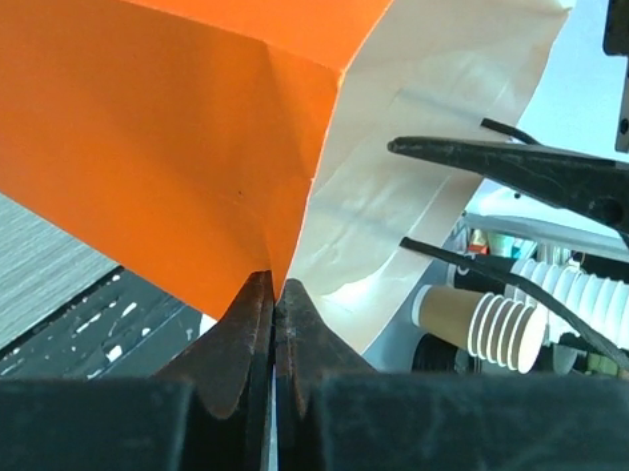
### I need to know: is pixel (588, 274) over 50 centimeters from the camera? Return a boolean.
True

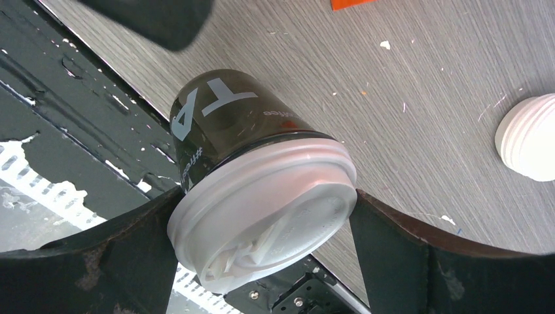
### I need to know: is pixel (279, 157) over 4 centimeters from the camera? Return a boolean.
True

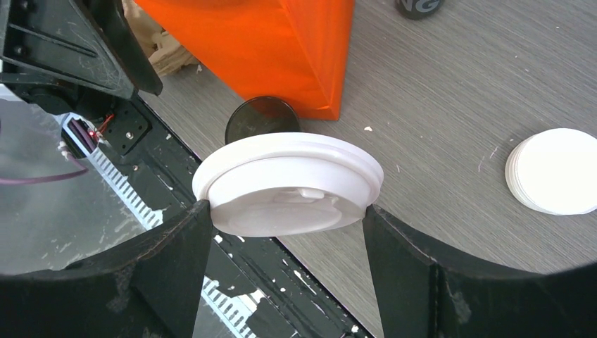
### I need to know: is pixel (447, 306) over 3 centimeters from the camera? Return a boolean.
True

